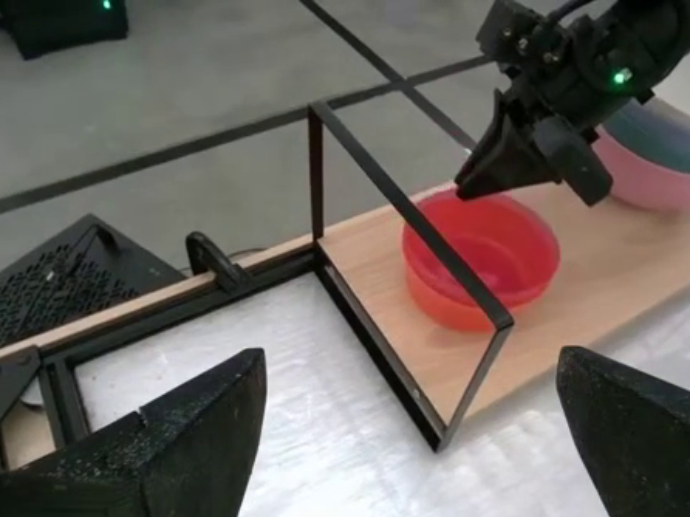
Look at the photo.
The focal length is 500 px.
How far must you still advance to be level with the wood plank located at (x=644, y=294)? 313 millimetres
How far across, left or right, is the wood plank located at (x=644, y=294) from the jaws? right by 231 millimetres
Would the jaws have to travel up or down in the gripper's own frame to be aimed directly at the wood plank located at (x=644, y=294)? down
